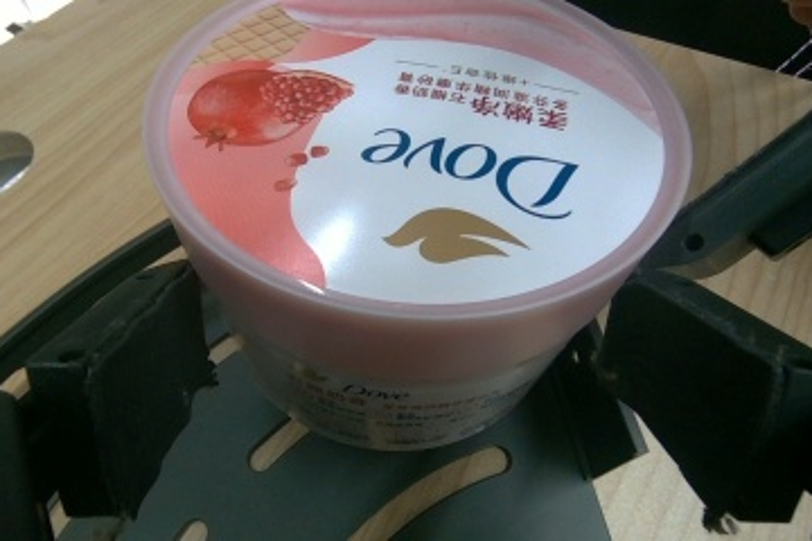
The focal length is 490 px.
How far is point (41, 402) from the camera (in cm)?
6.3
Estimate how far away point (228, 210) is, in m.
0.067
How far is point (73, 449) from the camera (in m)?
0.064
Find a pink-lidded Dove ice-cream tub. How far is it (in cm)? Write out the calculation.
Position in the image: (420, 174)
Edges: (177, 225), (664, 225)
Apparent size = 664 - 177 = 487 px
Physical size ≈ 6.6 cm
Distance = focal length * physical size / apparent size = 490 * 6.6 / 487 = 6.6 cm
